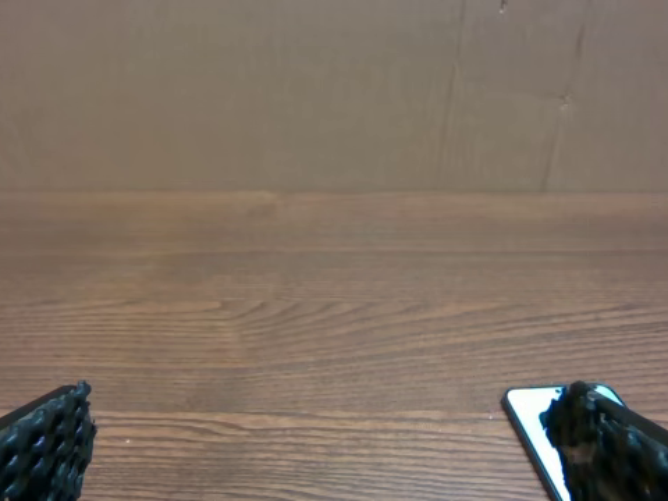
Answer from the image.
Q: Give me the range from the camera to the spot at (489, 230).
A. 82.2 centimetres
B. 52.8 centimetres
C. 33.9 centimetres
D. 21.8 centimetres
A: B.
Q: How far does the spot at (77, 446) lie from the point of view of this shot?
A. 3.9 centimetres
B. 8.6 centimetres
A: B.
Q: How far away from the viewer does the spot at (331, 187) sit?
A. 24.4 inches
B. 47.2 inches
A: A.
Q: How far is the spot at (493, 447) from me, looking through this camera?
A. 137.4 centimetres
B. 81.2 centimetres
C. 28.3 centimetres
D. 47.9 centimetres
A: C.
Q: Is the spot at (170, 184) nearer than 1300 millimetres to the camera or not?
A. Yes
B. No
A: A.
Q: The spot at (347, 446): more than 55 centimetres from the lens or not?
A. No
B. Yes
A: A.
